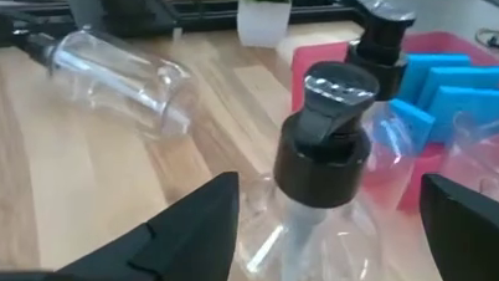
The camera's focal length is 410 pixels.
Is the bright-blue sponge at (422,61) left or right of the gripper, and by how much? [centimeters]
13.6 to the right
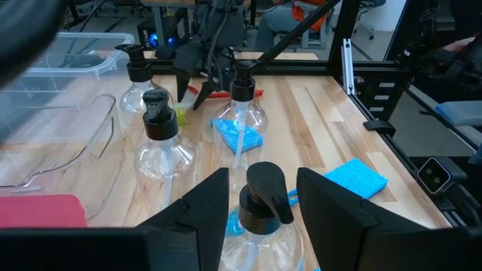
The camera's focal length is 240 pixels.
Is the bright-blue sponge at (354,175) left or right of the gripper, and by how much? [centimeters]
16.4 to the right
